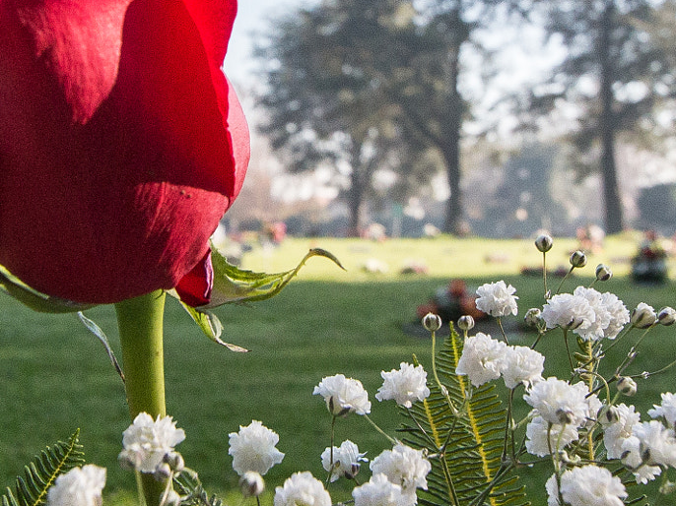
sensor-to-rose sepal near x=239, y=290 distance: 19.4 centimeters
estimated depth of the red rose bud near x=78, y=75: 15.6 centimeters
